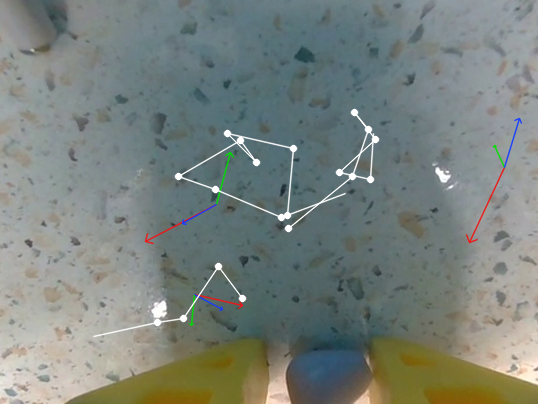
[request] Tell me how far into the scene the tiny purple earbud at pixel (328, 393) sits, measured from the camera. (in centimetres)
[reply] 8
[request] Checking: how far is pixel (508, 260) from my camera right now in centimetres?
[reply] 8
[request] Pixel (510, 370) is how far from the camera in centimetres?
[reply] 9
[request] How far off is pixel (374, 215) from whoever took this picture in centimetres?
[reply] 8
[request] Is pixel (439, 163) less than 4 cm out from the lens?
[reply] no
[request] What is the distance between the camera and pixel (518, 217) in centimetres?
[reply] 8
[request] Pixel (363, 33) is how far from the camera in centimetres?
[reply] 7
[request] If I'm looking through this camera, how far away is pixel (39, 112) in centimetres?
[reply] 7
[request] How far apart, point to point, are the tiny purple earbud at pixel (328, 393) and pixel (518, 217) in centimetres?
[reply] 5
